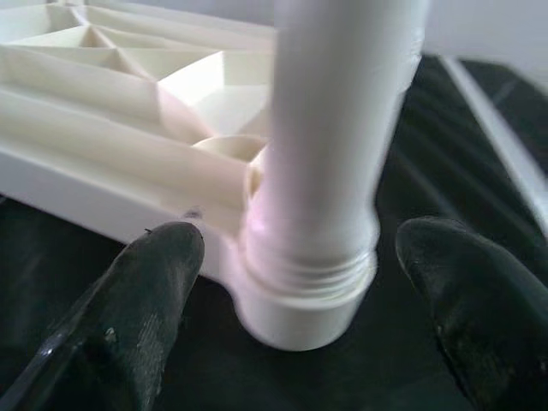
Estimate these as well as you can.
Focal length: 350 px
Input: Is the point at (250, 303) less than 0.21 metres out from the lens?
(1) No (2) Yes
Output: (2)
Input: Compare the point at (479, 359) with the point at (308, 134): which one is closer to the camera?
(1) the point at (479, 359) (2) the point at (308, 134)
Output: (1)
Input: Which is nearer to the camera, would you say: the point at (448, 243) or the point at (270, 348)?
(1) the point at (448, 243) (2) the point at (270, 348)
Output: (1)
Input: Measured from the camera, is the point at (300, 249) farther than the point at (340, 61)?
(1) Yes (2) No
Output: (1)
